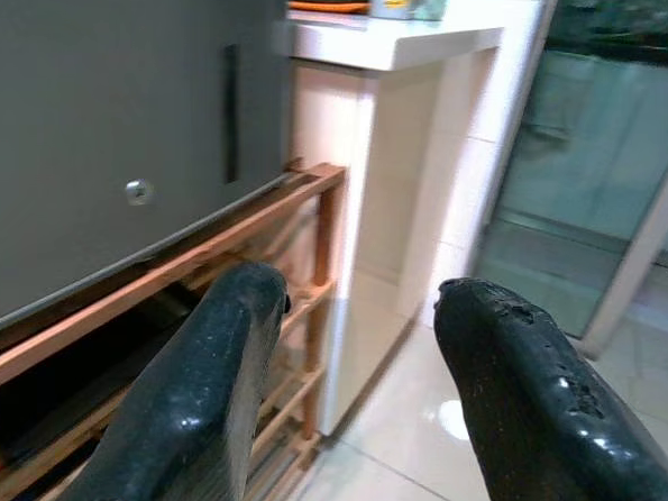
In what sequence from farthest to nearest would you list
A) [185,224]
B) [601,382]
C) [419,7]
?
[419,7]
[185,224]
[601,382]

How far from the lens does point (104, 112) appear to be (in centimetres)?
29.3

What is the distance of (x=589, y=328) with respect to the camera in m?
1.21

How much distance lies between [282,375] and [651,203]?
91.6 cm

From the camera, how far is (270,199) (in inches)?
19.52

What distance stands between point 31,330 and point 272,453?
1.921 ft

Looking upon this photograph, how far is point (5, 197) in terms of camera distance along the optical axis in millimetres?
257

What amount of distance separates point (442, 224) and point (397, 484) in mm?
556

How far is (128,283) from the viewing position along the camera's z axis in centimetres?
34.7

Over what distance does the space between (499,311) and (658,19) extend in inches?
46.34

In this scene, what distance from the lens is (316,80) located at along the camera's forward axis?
54.9cm

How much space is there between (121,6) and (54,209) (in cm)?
13.5

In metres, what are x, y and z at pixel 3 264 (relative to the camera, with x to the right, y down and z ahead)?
(-0.199, 0.008, 0.269)

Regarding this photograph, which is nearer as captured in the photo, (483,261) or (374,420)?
(374,420)

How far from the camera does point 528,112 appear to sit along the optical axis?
1.11 metres

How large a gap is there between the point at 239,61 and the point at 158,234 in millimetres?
162

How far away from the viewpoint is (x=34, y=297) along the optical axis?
29.1cm

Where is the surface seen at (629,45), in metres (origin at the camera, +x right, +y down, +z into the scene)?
(0.629, -0.437, 0.979)

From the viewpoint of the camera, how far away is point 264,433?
69.1cm

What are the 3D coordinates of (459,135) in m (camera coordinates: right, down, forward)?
(0.257, -0.236, 0.937)

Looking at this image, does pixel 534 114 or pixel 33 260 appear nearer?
pixel 33 260

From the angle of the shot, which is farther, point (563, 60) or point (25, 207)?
point (563, 60)

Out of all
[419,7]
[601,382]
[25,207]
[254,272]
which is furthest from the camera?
[419,7]
